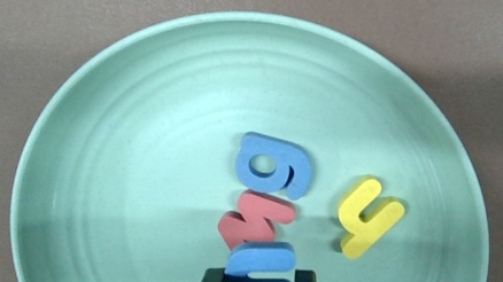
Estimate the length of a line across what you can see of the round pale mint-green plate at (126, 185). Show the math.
Actual size ≈ 18.5 cm
Edge pixels: (17, 173), (479, 188)
Size in pixels = √((479 - 17)² + (188 - 173)²) = 462 px
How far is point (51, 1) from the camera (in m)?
0.20
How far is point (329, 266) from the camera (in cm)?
20.7
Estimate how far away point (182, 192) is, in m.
0.21
